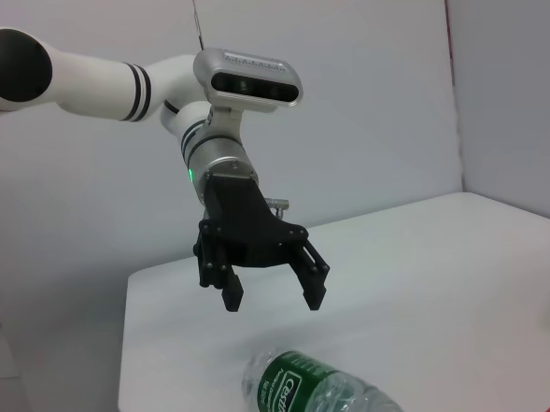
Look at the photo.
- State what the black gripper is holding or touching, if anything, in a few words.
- Nothing; it is open and empty.
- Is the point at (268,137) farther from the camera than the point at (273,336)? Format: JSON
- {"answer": true}
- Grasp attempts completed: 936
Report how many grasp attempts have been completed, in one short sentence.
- 936 grasp attempts have been completed.
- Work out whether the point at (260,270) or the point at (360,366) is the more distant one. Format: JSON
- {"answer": "point at (260,270)"}
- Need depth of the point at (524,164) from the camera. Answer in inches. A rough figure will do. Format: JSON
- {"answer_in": 33}
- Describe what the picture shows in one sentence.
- A white robot arm with a camera and a black two-fingered gripper hangs above a white table, with a clear plastic bottle with a green label lying on it.
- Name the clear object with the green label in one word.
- Bottle
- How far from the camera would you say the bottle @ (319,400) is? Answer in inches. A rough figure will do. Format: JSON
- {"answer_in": 15}
